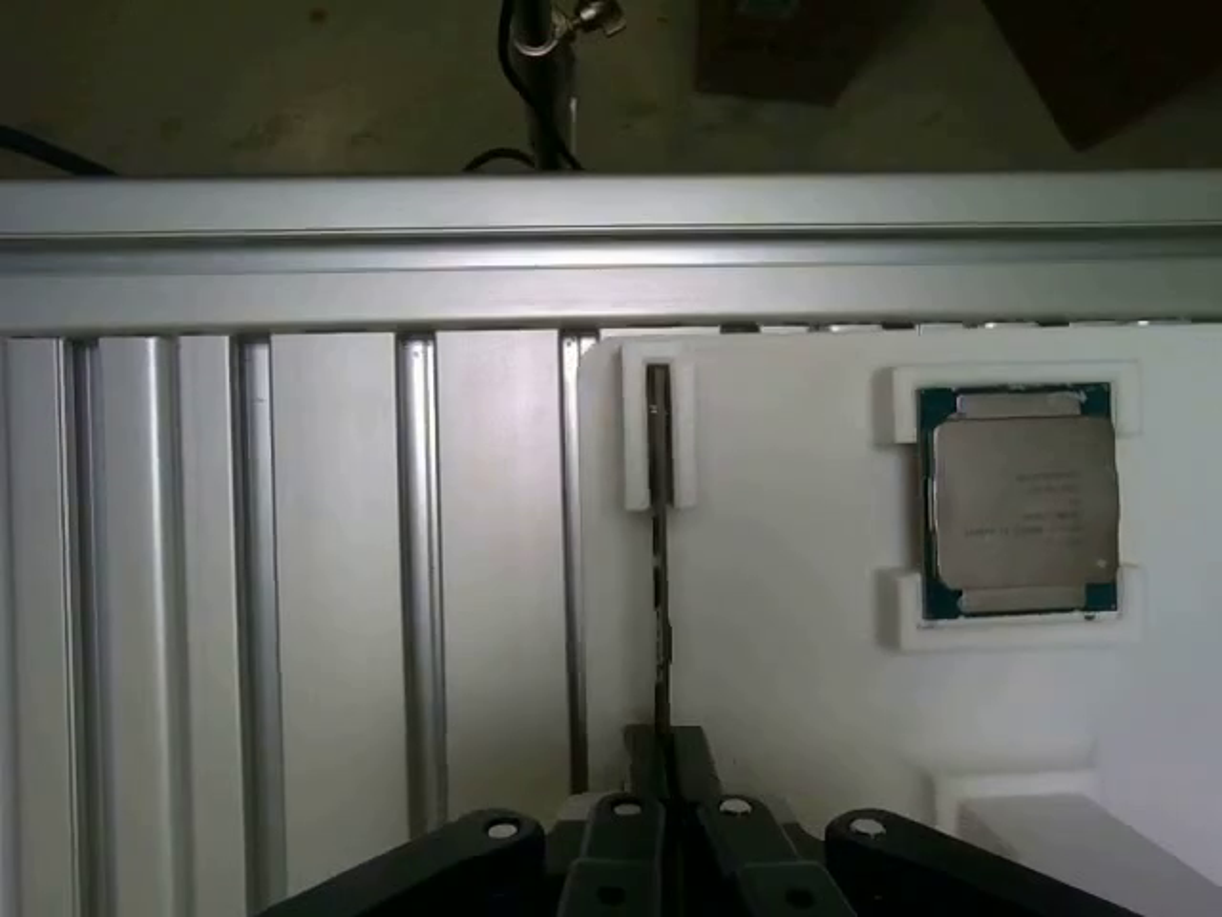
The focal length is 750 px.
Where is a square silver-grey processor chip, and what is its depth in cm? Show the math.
Pixel: (1024, 495)
Edge pixels: (1024, 417), (1024, 608)
Size in pixels = 608 − 417 = 191 px
Physical size ≈ 4.3 cm
Distance from the camera = focal length × physical size ÷ size in pixels = 750 × 4.3 ÷ 191 = 16.9 cm
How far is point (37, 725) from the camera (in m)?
0.176
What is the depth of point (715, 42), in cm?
93.8
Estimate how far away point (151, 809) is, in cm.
17.8
